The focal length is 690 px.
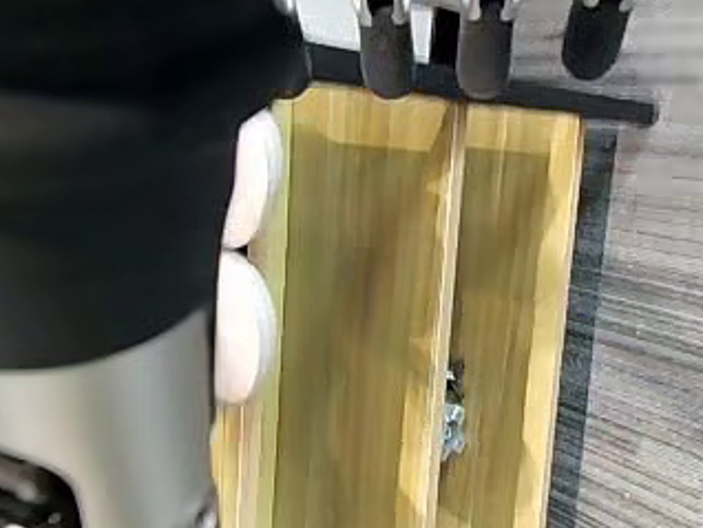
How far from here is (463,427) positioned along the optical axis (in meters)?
0.742

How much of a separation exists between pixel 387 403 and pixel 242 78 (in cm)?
54.8

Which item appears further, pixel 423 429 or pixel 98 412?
pixel 423 429

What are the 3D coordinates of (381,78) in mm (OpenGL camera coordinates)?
(8, 49, -179)

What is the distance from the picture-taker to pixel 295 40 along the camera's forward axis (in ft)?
0.205

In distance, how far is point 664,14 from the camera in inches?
26.20

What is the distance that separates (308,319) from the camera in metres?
0.624

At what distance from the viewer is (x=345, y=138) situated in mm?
575

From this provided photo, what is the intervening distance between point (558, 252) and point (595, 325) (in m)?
0.125

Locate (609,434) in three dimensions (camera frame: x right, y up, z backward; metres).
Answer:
(0.277, -0.181, -0.751)

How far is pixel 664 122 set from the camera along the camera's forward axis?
67.6cm

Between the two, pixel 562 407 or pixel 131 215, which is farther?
pixel 562 407

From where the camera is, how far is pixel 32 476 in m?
0.063

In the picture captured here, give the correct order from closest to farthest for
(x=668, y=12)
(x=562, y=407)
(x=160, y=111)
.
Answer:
(x=160, y=111)
(x=668, y=12)
(x=562, y=407)

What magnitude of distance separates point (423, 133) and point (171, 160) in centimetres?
49.8

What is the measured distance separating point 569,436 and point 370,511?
0.950 ft

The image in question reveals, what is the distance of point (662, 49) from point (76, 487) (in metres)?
0.730

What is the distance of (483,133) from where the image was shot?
68.6 cm

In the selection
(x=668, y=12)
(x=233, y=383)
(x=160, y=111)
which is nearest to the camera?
(x=160, y=111)

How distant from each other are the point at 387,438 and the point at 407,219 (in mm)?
187

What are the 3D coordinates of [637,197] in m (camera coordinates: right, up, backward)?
(0.294, 0.069, -0.704)

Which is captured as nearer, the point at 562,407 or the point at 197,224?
the point at 197,224

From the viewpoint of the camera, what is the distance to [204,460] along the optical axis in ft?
0.251
